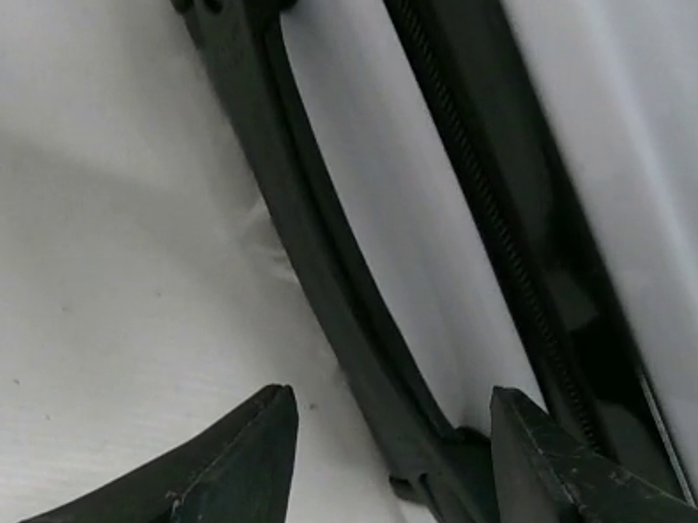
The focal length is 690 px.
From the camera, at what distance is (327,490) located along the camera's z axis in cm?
24.2

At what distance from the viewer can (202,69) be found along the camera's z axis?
9.55 inches

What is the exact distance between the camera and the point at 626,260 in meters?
0.138

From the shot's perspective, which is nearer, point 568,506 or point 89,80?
point 568,506

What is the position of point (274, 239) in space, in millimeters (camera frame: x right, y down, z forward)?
(-25, -7, 247)

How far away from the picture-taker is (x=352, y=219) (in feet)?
0.640

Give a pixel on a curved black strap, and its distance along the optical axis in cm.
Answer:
(318, 242), 19.2 cm

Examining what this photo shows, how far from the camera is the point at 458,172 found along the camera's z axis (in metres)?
0.153

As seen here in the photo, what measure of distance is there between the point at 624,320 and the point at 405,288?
63 mm

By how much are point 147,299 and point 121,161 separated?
43 mm

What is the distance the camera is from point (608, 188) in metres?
0.135

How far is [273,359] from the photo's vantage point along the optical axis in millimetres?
239

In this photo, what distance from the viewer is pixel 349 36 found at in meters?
0.167

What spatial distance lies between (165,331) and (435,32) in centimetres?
12.7

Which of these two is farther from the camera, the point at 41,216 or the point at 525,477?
the point at 41,216

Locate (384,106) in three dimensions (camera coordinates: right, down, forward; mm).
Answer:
(9, -36, 166)

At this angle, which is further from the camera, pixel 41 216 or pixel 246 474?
pixel 41 216

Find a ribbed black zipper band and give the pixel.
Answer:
(497, 235)

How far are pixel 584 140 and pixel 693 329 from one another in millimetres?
44
